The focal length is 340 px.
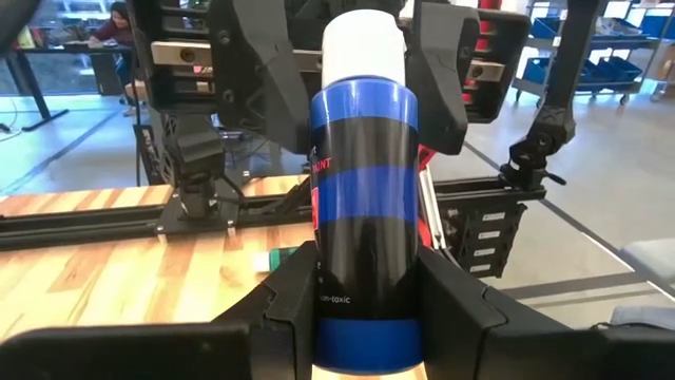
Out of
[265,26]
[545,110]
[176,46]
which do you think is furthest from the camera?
[545,110]

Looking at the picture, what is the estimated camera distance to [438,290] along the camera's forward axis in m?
0.081

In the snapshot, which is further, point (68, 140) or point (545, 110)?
point (68, 140)

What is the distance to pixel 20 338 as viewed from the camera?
34 mm

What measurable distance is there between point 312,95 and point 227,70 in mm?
46

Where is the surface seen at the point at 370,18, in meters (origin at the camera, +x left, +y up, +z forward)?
(-0.009, 0.050, 0.098)

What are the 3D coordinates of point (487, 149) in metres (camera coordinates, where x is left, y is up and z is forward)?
(-1.384, 0.411, 3.184)

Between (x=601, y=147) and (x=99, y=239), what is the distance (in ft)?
13.607

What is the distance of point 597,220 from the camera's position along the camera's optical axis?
220.9cm

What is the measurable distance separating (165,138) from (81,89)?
450.6cm

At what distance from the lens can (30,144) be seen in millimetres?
3111

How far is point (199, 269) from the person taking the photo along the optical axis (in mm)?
485

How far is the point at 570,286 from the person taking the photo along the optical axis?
1675 mm

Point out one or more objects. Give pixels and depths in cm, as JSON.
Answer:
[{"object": "dark blue bottle", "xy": [363, 201], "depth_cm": 8.6}]

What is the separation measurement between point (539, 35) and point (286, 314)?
5.385 meters

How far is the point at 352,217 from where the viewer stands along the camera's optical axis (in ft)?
0.282

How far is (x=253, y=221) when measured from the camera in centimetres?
57.3

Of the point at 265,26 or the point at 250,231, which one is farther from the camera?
the point at 250,231
